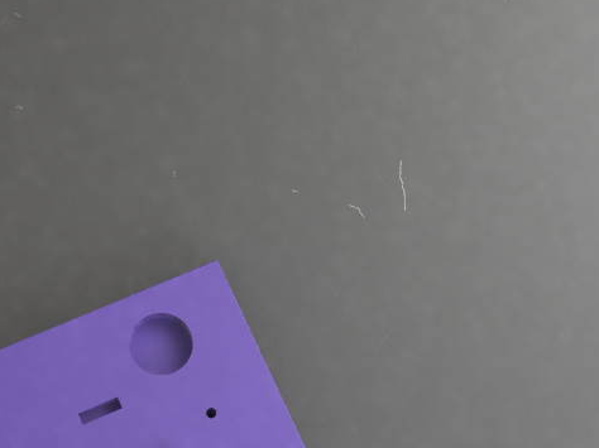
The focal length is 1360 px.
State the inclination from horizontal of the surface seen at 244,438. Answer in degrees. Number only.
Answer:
0
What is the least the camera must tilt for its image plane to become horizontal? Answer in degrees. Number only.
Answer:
21
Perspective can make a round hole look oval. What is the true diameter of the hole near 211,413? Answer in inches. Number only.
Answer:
0.2
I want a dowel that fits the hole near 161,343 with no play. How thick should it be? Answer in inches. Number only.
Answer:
1.3
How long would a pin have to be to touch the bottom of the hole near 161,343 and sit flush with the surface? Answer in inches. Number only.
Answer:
0.4
